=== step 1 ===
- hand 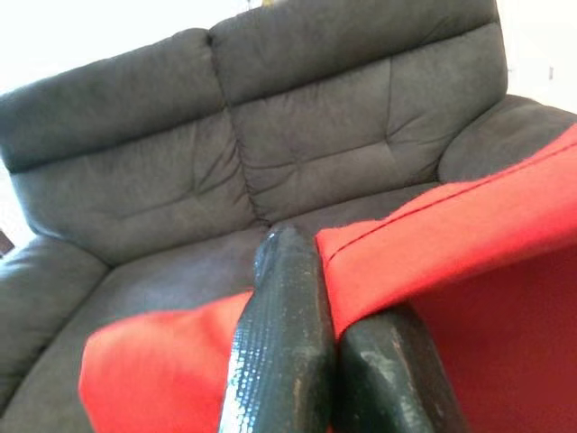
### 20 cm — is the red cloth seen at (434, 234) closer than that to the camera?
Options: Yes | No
Yes

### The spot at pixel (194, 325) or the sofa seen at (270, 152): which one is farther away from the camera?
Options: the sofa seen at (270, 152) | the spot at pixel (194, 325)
the sofa seen at (270, 152)

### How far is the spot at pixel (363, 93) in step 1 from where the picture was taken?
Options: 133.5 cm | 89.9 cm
89.9 cm

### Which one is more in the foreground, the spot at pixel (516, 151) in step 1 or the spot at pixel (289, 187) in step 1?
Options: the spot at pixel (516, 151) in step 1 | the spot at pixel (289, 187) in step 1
the spot at pixel (516, 151) in step 1

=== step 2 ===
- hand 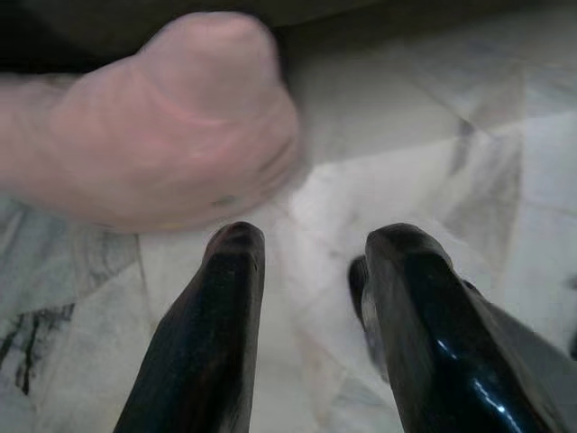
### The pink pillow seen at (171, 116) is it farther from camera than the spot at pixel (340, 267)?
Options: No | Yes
No

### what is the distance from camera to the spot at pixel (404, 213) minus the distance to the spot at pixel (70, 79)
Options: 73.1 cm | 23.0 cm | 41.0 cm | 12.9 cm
23.0 cm

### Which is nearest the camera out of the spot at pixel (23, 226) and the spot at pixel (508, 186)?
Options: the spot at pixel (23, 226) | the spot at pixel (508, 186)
the spot at pixel (508, 186)

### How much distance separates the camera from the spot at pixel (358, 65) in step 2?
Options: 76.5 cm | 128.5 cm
76.5 cm

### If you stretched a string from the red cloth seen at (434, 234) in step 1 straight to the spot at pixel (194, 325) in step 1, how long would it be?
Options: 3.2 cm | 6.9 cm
6.9 cm

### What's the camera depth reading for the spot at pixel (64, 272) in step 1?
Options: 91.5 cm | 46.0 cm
91.5 cm

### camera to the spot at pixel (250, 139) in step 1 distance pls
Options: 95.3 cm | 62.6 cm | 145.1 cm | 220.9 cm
95.3 cm

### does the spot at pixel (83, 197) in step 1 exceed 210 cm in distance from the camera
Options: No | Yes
No

